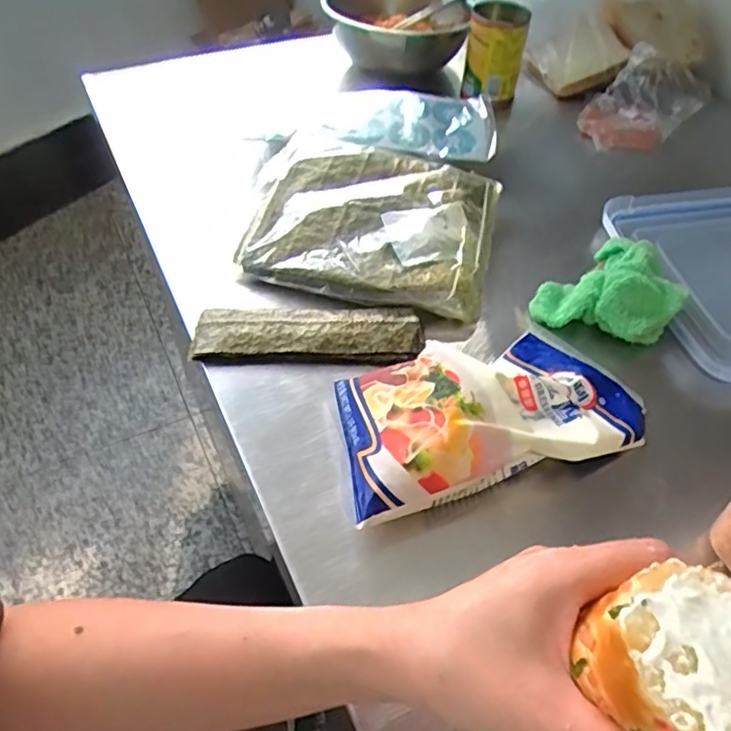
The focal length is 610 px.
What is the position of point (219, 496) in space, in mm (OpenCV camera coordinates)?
(-324, 292, 1364)

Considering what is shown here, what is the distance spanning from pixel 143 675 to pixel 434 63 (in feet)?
2.833

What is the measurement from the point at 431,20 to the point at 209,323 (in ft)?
2.188

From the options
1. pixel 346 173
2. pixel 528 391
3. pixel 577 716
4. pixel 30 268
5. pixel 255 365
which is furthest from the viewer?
pixel 30 268

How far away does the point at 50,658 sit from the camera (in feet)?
0.917

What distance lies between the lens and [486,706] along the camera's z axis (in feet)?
0.789

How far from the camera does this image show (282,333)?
0.526 metres

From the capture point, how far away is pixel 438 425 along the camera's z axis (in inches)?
16.31

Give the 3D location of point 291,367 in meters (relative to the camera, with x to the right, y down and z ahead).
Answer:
(-0.063, 0.002, 0.519)

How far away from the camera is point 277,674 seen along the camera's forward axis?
27.2cm

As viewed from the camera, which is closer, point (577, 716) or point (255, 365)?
point (577, 716)

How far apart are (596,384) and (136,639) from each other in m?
0.374

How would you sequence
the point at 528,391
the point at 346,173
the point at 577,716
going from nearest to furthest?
the point at 577,716, the point at 528,391, the point at 346,173

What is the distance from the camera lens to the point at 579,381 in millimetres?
488

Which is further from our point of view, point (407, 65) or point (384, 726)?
point (407, 65)

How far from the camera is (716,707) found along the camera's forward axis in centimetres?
20.8

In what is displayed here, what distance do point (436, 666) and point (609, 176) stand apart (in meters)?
0.728

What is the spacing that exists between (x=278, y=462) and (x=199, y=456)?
1034 mm

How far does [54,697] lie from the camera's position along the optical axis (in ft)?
0.892

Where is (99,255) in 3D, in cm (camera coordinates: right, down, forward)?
(-89.2, -37.0, 205.0)

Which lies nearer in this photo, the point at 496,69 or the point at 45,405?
the point at 496,69

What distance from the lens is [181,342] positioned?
5.790 ft

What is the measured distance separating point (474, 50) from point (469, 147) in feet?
0.621
